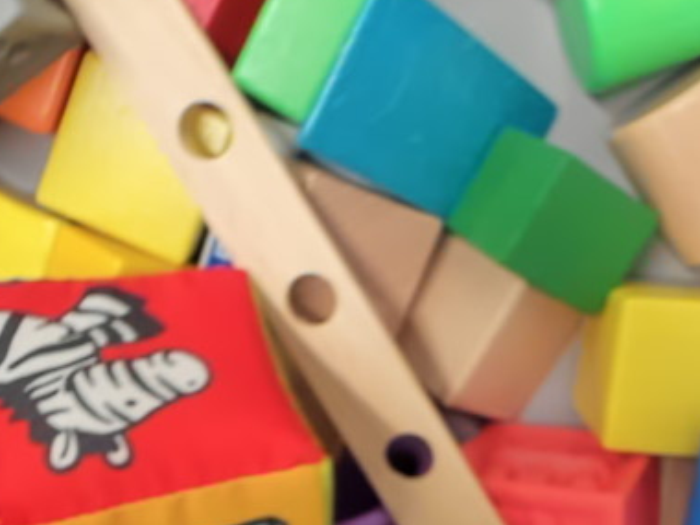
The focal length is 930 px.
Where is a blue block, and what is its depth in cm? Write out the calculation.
Pixel: (411, 113)
Endpoints: (392, 194), (471, 38)
Apparent span = sqrt((471 - 392)^2 + (194 - 38)^2) = 175 px
Real span: about 4.5 cm
Depth = focal length * real span / apparent span = 930 * 4.5 / 175 = 23.9 cm
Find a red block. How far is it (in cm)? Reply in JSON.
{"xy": [579, 501], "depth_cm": 25.2}
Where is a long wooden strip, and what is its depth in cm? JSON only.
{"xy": [131, 17], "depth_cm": 23.8}
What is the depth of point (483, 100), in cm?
26.1
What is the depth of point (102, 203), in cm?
27.0
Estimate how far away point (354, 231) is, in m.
0.268
